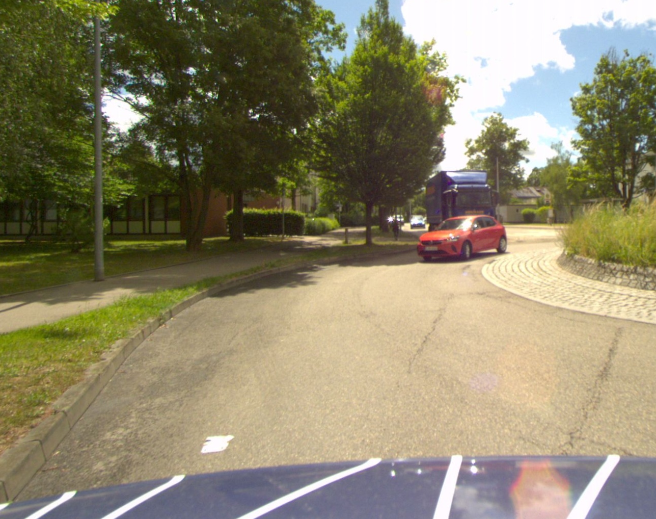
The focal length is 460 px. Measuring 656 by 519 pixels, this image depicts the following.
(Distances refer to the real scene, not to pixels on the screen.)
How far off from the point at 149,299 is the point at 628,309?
9.24m

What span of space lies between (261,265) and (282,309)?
22.2 ft

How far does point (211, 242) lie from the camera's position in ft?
90.7

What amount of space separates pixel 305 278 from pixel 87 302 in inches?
197

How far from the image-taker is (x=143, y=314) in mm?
8751

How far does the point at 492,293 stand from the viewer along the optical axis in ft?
31.7

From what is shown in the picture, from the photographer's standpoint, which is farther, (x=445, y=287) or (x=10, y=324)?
(x=445, y=287)

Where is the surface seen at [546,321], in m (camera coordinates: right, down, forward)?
(3.63, 1.07, 7.12)

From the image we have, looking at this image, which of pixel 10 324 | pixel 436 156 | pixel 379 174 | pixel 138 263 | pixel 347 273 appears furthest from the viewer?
pixel 436 156

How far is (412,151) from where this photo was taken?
18.8 metres

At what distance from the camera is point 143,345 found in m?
7.51

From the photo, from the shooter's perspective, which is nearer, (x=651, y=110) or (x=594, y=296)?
(x=594, y=296)

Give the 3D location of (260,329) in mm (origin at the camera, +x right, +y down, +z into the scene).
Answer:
(-916, 1082, 8024)

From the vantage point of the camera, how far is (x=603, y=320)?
671cm

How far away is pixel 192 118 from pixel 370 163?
6.70 metres

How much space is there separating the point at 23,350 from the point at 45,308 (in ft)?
11.0

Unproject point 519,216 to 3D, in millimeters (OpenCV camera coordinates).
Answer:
(29912, -6449, 67216)

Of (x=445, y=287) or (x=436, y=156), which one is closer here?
(x=445, y=287)

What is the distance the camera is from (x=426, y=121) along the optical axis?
19202 mm

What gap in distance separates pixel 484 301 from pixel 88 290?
851 centimetres

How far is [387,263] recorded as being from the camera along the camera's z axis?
16.5 metres

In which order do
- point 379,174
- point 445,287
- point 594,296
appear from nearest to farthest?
point 594,296
point 445,287
point 379,174

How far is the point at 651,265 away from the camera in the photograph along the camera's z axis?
7741mm
